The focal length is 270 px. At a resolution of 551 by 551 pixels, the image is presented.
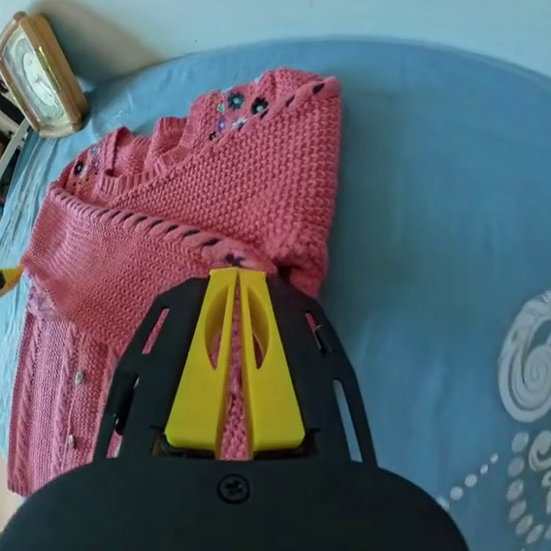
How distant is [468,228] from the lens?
21.6 centimetres

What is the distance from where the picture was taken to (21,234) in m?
0.57

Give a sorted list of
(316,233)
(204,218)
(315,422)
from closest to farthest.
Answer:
1. (315,422)
2. (316,233)
3. (204,218)

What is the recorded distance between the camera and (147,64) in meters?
0.52

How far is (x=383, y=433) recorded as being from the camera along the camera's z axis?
20.2 centimetres

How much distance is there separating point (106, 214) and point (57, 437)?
1.255 feet

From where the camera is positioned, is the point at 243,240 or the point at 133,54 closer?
the point at 243,240

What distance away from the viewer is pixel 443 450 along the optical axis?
0.590 feet

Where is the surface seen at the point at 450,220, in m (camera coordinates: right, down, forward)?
(0.164, -0.050, 0.224)

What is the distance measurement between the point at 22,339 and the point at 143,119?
1.722 feet

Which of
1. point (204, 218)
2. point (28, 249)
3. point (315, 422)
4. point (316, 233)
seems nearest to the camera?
point (315, 422)

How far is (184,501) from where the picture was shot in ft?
0.13

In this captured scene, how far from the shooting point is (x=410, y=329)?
0.714 feet

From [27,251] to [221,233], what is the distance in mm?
460

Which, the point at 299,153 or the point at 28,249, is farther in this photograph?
the point at 28,249

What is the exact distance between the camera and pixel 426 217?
0.762 ft

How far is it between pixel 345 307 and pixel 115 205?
1.088 feet

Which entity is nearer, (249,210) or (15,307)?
(249,210)

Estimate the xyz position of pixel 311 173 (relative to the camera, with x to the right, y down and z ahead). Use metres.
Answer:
(0.034, -0.092, 0.236)

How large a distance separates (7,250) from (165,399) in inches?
39.12

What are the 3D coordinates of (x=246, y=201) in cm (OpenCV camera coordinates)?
(-2.8, -7.4, 26.4)

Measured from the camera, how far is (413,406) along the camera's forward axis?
0.657 feet

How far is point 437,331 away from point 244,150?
25.9 cm
